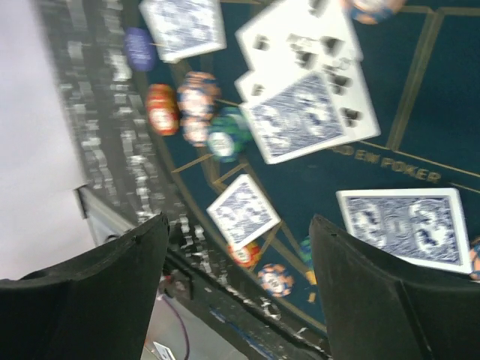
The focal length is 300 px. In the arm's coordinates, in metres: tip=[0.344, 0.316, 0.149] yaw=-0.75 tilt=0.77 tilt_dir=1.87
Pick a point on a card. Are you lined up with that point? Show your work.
Card: at (242, 214)
Where the gripper would land if lowered straight down: (341, 148)
Offset right in the image ~ -0.099 m
Offset up in the image ~ -0.109 m
Image right, in the arm's axes = (cos(yaw), sin(yaw)) = (cos(-0.75), sin(-0.75)) = (0.732, -0.682)
Image up, in the arm's axes = (-sin(yaw), cos(yaw)) = (0.682, 0.732)
Move = offset right * image right + offset up * image up = -0.099 * (0.732, -0.682) + (-0.109) * (0.682, 0.732) = (-0.147, -0.012) m
Goal = tip + move = (0.344, 0.316) + (-0.147, -0.012) = (0.197, 0.304) m
Distance to move = sqrt((-0.147)**2 + (-0.012)**2) = 0.147 m
Lined up (within 0.02 m)? 0.147 >= 0.02, so no
